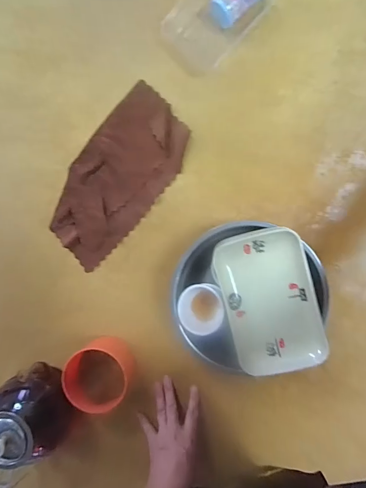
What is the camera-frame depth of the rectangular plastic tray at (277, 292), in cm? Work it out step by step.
Opposite edges: (250, 232), (286, 373)
True span parallel to the image plane ≈ 20.2 cm
Apparent span = √((286 − 250)² + (373 − 232)²) = 146 px
Focal length ≈ 330 px
Depth = focal length × true span / apparent span = 330 × 20.2 / 146 = 45.7 cm
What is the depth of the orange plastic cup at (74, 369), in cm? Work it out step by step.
Opposite edges: (99, 337), (99, 414)
True span parallel to the image plane ≈ 12.7 cm
Apparent span = 414 − 337 = 77 px
Depth = focal length × true span / apparent span = 330 × 12.7 / 77 = 54.4 cm
